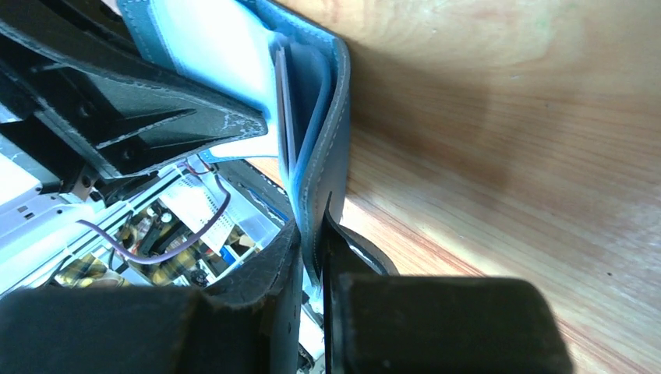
depth order point (x=310, y=31) vs point (x=281, y=330) - farther: point (x=310, y=31)
point (x=619, y=242)-point (x=60, y=181) closer to camera: point (x=619, y=242)
depth reading for point (x=413, y=204) (centimetres): 13.8
Distance (point (x=440, y=28), point (x=465, y=180)) (centimetres): 4.7
how much farther point (x=465, y=180) is than point (x=440, y=28) (centimetres): 2.8
